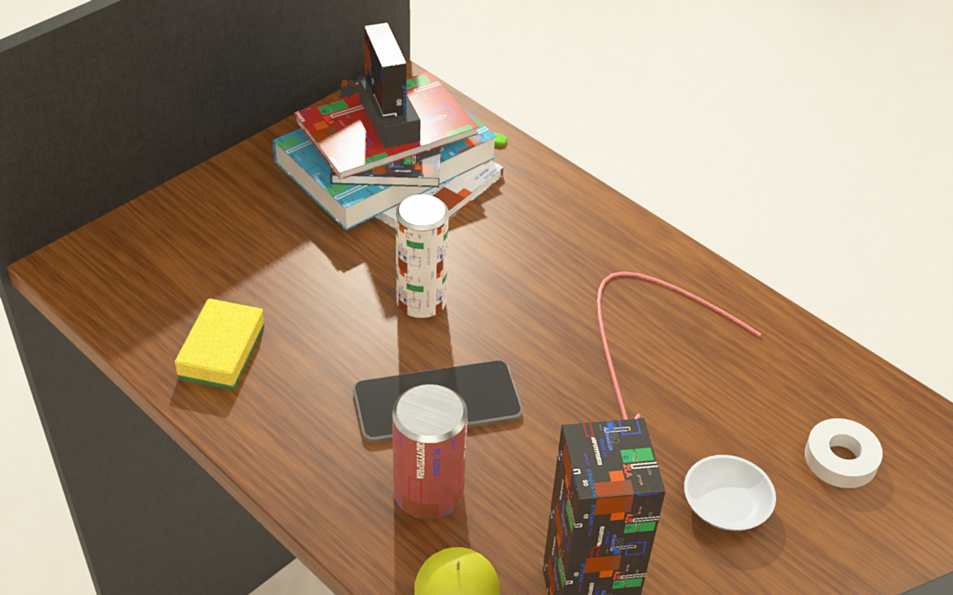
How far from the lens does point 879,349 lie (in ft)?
8.617

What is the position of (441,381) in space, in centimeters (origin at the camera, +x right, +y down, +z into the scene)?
(-3.6, 8.4, 129.9)

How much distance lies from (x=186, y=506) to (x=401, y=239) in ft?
2.592

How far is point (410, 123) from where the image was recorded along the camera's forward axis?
1441 mm

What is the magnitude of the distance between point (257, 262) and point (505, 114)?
1787 millimetres

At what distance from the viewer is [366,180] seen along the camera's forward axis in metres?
1.444

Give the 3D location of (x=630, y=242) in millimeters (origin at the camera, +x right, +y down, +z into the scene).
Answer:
(176, -63, 1466)

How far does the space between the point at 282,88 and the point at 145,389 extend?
457 mm

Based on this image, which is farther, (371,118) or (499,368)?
(371,118)

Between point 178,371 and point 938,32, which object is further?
point 938,32

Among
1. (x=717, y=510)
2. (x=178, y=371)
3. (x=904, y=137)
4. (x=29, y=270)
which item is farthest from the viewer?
(x=904, y=137)

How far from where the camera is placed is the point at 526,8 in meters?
3.463

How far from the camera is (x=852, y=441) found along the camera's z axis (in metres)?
1.257

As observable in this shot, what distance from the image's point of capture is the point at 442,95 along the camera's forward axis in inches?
60.16

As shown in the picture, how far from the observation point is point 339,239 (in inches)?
57.14

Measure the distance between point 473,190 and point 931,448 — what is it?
0.575m

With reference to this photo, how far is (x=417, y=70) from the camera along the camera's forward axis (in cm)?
168.4
